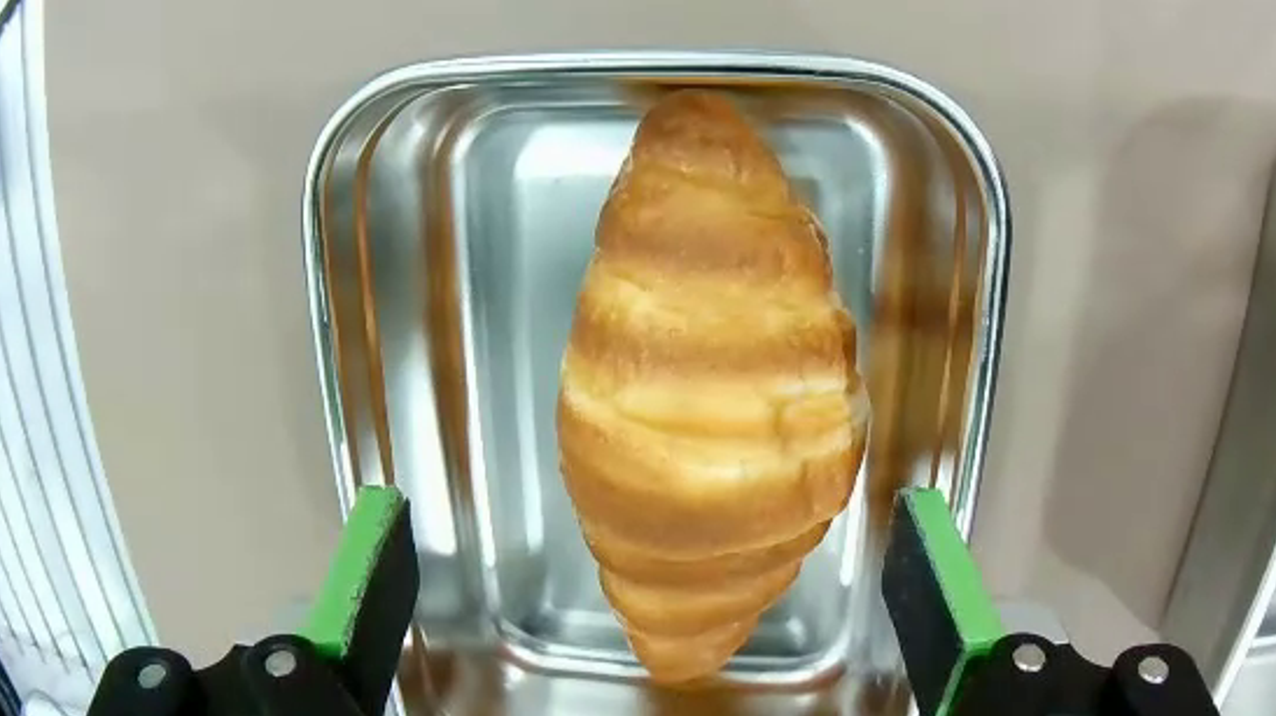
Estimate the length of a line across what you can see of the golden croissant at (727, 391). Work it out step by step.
Physical span ≈ 6.1 cm
Endpoints: (561, 391), (864, 391)
Span in pixels = 864 - 561 = 303 px
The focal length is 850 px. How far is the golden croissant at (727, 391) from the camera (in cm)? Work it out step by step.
Distance from the camera = focal length * physical span / span in pixels = 850 * 6.1 / 303 = 17.1 cm
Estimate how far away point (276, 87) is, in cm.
20.4
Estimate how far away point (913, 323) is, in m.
0.184
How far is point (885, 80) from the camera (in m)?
0.132
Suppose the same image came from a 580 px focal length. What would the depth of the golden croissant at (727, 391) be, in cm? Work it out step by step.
Distance from the camera = focal length * physical span / span in pixels = 580 * 6.1 / 303 = 11.7 cm
